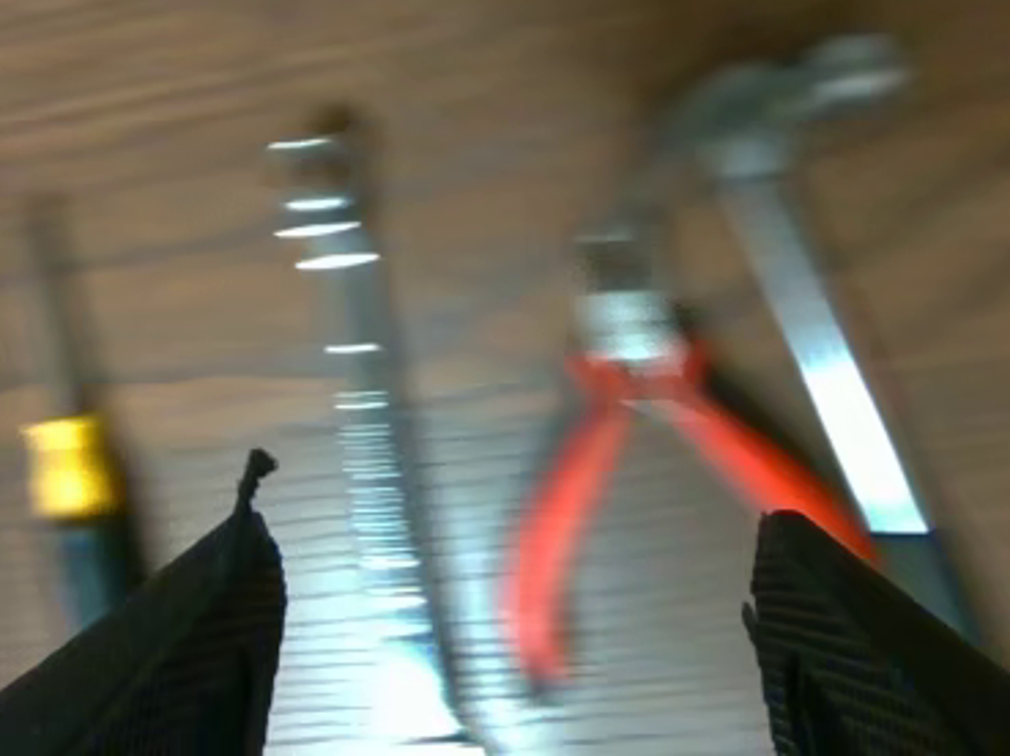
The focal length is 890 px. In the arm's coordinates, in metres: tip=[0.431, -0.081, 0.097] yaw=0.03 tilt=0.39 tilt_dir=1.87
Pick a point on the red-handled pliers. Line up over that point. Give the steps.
Red-handled pliers: pixel (639, 368)
Where the gripper would land: (567, 391)
Offset right in the image ≈ 0.016 m
Offset up in the image ≈ 0.006 m
Image right, in the arm's axes = (cos(yaw), sin(yaw)) = (cos(0.03), sin(0.03)) = (1.000, 0.030)
Image up, in the arm's axes = (-sin(yaw), cos(yaw)) = (-0.030, 1.000)
Move = offset right × image right + offset up × image up = 0.016 × (1.000, 0.030) + 0.006 × (-0.030, 1.000) = (0.016, 0.006) m
Goal = tip + move = (0.431, -0.081) + (0.016, 0.006) = (0.447, -0.075) m
Length of the move = √(0.016² + 0.006²) = 0.017 m
Lined up already (within 0.02 m)? 0.017 < 0.02, so yes
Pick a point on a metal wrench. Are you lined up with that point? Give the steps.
Metal wrench: pixel (414, 705)
Where the gripper would land: (567, 391)
Offset right in the image ≈ -0.036 m
Offset up in the image ≈ -0.078 m
Image right, in the arm's axes = (cos(yaw), sin(yaw)) = (cos(0.03), sin(0.03)) = (1.000, 0.030)
Image up, in the arm's axes = (-sin(yaw), cos(yaw)) = (-0.030, 1.000)
Move = offset right × image right + offset up × image up = -0.036 × (1.000, 0.030) + (-0.078) × (-0.030, 1.000) = (-0.034, -0.079) m
Goal = tip + move = (0.431, -0.081) + (-0.034, -0.079) = (0.397, -0.160) m
Length of the move = √((-0.034)² + (-0.079)²) = 0.086 m
Lined up (within 0.02 m)? 0.086 ≥ 0.02, so no
